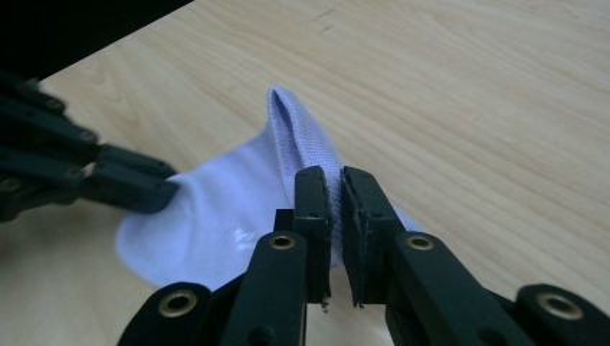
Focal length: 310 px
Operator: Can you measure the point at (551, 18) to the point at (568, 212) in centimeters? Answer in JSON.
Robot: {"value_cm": 17.3}
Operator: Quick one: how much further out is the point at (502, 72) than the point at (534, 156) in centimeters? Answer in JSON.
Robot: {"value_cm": 4.1}
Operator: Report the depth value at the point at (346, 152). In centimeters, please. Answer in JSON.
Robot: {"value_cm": 18.7}
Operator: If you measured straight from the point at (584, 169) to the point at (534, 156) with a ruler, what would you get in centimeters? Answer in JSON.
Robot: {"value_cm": 2.2}
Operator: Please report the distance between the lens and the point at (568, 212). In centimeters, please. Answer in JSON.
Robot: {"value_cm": 14.5}
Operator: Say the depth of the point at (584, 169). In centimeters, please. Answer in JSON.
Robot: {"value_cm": 15.7}
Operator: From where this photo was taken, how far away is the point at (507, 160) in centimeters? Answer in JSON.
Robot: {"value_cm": 16.7}
